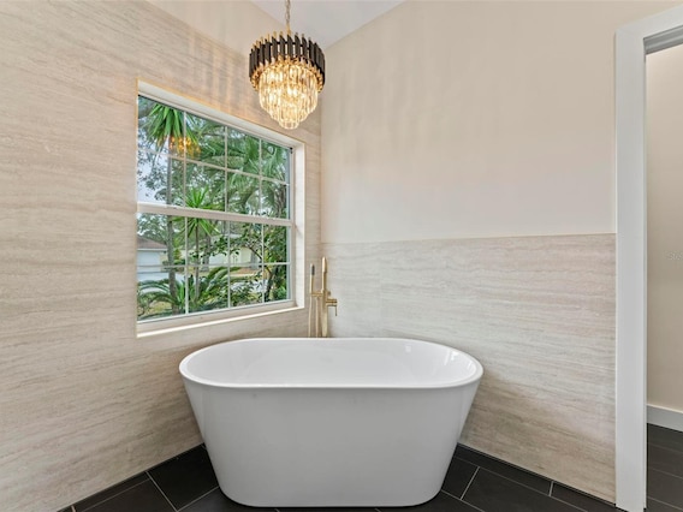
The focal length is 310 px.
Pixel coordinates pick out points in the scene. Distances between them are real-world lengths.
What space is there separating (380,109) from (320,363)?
6.12ft

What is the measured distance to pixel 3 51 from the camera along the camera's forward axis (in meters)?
1.19

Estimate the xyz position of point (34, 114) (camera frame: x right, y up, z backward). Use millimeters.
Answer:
(-1338, 614, -1259)

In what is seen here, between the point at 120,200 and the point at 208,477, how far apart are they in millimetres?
1519

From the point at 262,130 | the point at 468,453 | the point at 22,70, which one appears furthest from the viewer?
the point at 262,130

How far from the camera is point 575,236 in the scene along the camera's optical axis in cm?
158

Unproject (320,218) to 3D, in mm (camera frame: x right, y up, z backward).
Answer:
(-193, 327, -2644)

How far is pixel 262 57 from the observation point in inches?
57.2

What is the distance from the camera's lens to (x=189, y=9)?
1.79 m

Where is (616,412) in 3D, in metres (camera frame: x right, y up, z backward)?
(1.25, -0.72, -1.47)

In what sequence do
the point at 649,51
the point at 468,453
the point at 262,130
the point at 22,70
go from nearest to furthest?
1. the point at 22,70
2. the point at 649,51
3. the point at 468,453
4. the point at 262,130

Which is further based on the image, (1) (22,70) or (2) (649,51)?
(2) (649,51)

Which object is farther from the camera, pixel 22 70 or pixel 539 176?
pixel 539 176

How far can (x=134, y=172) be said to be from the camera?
1.57m

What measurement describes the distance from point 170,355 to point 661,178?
130 inches

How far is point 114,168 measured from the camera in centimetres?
150

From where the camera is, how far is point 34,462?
4.10 feet

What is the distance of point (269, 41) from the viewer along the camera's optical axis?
144 cm

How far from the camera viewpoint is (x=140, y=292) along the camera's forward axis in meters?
1.70

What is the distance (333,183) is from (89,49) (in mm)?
1664

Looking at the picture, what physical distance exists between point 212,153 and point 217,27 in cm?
78

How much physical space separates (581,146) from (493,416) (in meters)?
1.51
